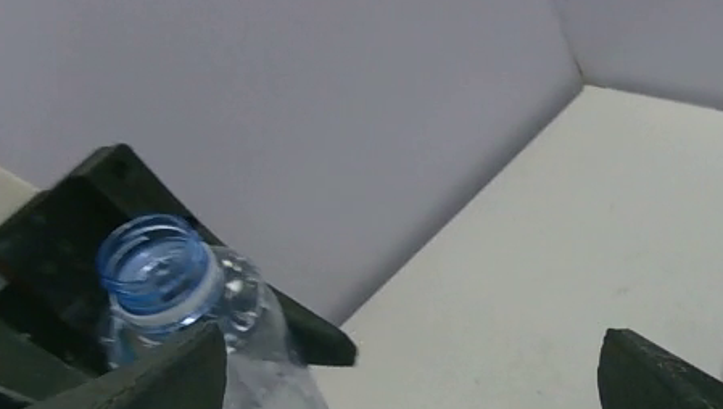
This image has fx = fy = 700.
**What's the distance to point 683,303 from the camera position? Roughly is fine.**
Approx. 66 centimeters

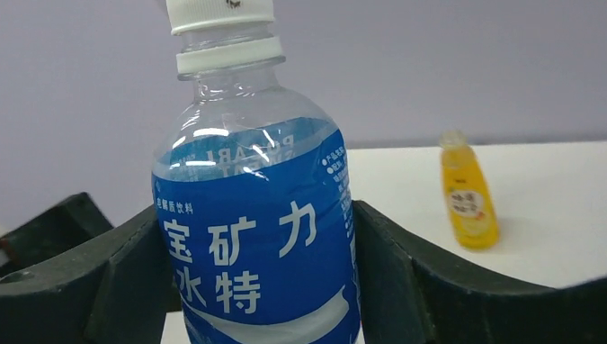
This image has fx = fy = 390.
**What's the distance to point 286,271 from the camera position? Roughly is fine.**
Approx. 10 centimeters

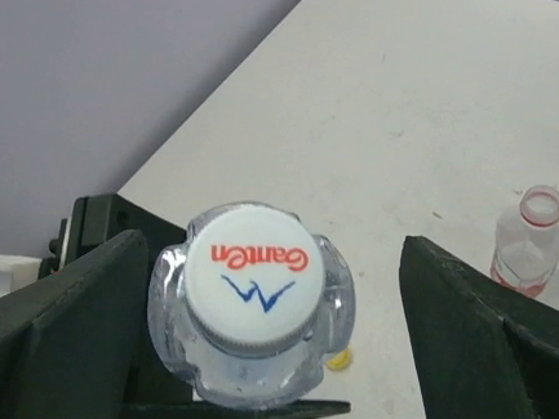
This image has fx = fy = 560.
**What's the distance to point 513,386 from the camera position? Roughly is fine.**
Approx. 8 centimeters

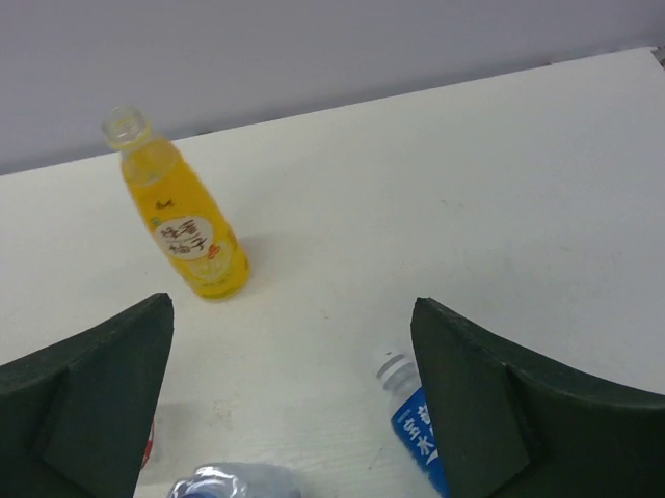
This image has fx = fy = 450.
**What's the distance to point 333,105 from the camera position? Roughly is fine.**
Approx. 58 centimeters

